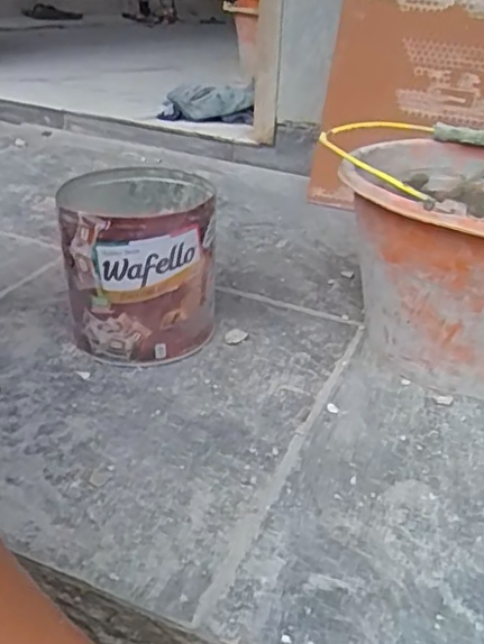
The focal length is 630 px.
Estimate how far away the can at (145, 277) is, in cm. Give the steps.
Edges: (135, 166), (135, 364)
Physical size ≈ 20.6 cm
Size in pixels = 364 - 166 = 198 px
Depth = focal length × physical size / size in pixels = 630 × 20.6 / 198 = 65.5 cm
